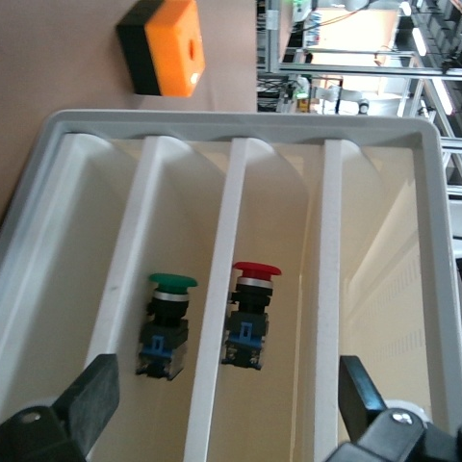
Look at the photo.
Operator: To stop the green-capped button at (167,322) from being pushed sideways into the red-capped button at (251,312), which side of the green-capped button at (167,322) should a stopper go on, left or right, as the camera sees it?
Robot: right
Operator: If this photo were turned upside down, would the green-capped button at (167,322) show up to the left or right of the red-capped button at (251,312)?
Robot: right
